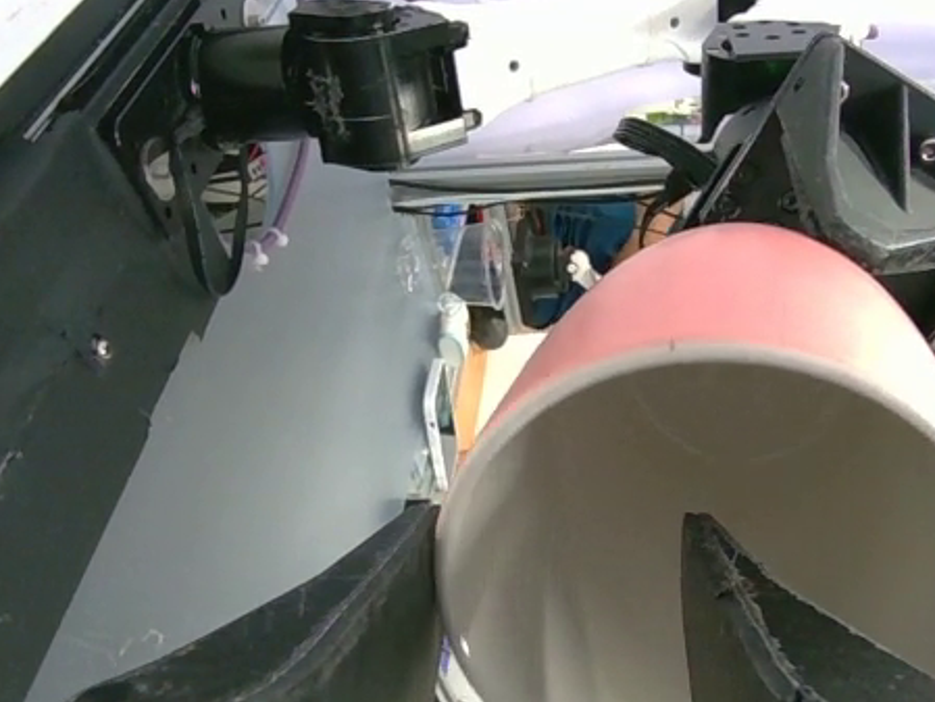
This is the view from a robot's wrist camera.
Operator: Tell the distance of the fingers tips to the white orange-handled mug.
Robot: 5.4 cm
